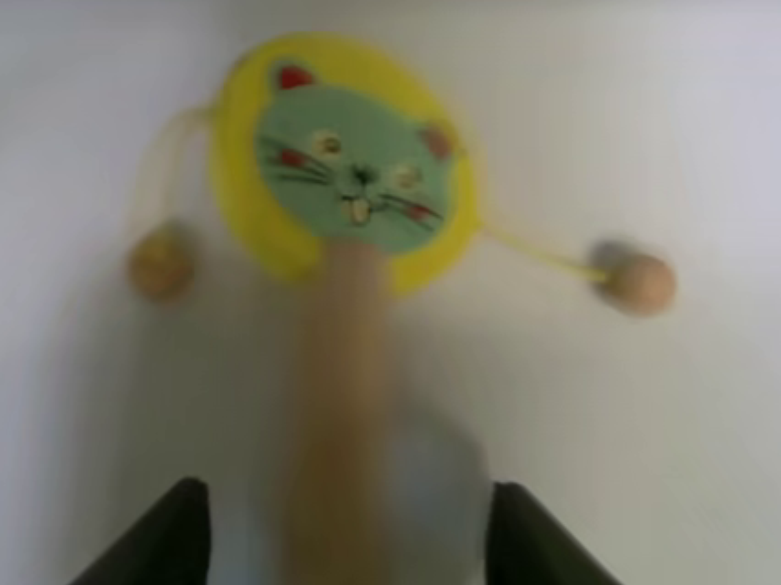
> Report the yellow rattle drum near [349, 156]'s offset above or below the gripper's aim line in the gripper frame.
A) down by 46mm
B) up by 46mm
B) up by 46mm
> What is the lateral distance, with direction, from the gripper tips to the yellow rattle drum near [349, 156] (mm)?
Right by 7mm
> In gripper-forward terms, how far away is the yellow rattle drum near [349, 156] from the tips?
A) 201mm
B) 40mm
C) 117mm
D) 68mm
B) 40mm
